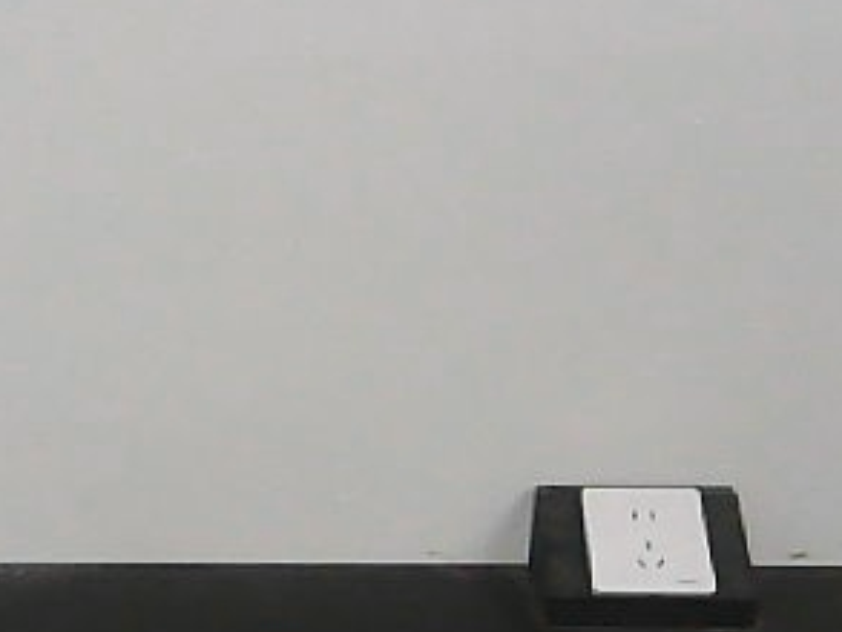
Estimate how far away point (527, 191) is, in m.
0.958
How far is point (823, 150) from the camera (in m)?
0.951
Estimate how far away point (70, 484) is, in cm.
105.0
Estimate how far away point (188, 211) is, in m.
0.968
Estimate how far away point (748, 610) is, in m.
0.995
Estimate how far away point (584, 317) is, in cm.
98.9
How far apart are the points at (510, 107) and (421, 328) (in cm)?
16.3
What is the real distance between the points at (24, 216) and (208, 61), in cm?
16.5
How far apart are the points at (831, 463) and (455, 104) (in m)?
0.392
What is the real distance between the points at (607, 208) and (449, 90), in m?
0.135
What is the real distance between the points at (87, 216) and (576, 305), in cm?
34.4
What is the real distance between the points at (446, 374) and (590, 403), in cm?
10.6
